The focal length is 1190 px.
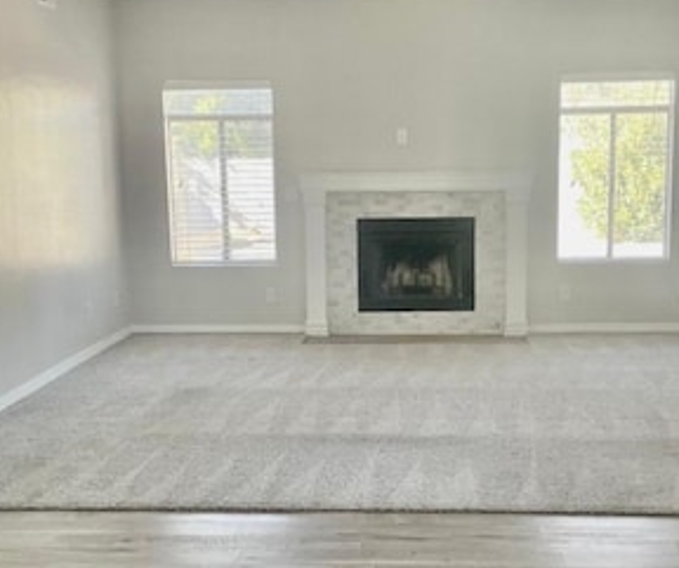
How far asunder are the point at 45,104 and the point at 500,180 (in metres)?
3.53

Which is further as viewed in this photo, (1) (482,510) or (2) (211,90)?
(2) (211,90)

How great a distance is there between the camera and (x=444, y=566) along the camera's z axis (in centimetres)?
424

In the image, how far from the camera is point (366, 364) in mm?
8402

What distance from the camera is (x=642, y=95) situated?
377 inches

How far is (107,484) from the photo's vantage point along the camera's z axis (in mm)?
5399

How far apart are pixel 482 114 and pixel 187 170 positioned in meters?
2.44

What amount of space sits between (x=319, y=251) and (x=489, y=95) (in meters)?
1.83

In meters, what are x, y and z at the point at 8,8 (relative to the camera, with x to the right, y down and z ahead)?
(-1.98, -1.64, 7.49)

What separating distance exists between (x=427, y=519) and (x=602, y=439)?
1.60m

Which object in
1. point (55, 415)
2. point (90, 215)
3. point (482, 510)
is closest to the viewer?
point (482, 510)

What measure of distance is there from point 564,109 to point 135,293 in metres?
3.81

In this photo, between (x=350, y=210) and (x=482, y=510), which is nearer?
(x=482, y=510)

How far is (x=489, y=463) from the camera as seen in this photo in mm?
5619

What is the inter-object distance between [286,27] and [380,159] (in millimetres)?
1260

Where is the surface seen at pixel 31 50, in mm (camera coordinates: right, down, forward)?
(-1955, -1470, 7909)

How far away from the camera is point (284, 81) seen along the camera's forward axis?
974 cm

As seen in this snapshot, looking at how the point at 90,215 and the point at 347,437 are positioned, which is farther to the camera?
the point at 90,215

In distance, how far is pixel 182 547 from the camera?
4.52 m

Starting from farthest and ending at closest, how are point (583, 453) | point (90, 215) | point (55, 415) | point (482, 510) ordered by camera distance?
point (90, 215) > point (55, 415) > point (583, 453) > point (482, 510)

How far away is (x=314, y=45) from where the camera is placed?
382 inches

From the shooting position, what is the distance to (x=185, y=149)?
391 inches

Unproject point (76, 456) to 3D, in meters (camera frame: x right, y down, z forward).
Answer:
(-1.31, 0.86, 5.94)
